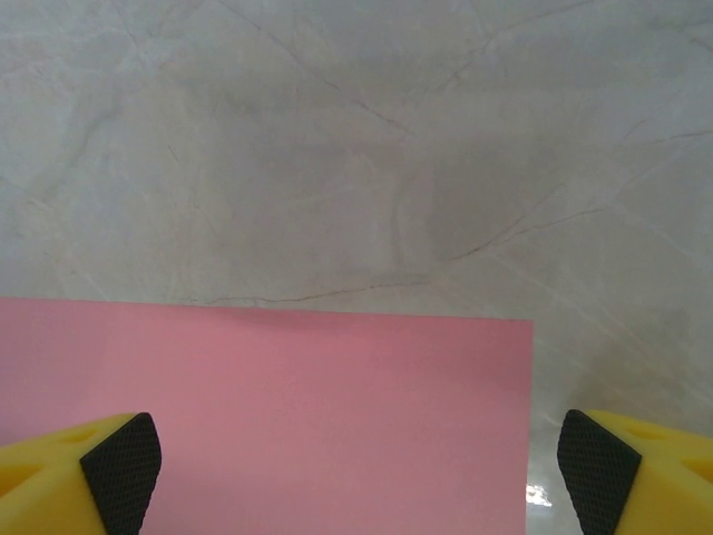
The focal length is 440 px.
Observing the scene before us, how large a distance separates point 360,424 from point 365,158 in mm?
66

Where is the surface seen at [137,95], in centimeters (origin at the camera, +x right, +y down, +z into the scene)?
(-5.6, -4.6, 11.4)

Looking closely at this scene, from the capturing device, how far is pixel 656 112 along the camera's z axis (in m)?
0.082

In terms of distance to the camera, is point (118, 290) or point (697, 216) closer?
point (697, 216)

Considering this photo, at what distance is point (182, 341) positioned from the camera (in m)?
0.124

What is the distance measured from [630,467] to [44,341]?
0.162 m

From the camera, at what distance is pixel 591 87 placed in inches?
3.33

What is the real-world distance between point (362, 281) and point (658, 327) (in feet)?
0.207

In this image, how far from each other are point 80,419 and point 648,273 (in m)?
0.166

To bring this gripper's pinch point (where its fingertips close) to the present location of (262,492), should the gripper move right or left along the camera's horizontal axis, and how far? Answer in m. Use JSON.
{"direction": "left", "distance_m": 0.027}

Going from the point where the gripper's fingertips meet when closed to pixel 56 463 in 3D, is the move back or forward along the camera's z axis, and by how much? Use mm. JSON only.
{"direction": "back", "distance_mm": 23}

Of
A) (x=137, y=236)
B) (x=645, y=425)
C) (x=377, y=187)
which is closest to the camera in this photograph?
(x=645, y=425)

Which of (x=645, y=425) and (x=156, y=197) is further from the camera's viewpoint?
(x=156, y=197)

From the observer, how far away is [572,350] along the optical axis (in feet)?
0.309

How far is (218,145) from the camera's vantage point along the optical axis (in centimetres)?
11.0

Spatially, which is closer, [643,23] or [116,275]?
[643,23]

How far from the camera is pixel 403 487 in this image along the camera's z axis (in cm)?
11.2

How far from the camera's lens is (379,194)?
0.100 meters

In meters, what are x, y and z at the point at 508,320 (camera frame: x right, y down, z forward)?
(0.035, 0.011, 0.097)

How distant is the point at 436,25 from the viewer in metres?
0.091

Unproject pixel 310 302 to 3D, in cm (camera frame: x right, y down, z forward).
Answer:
(-1.0, 0.8, 11.0)

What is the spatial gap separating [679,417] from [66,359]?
16.7cm

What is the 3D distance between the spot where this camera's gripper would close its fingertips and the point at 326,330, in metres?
0.027

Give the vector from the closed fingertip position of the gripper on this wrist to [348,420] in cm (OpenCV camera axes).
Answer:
(-0.2, 0.4, 2.0)

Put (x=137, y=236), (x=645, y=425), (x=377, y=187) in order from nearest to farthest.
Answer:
(x=645, y=425), (x=377, y=187), (x=137, y=236)

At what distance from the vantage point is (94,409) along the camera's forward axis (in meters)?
0.140

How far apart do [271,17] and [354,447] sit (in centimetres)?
10.7
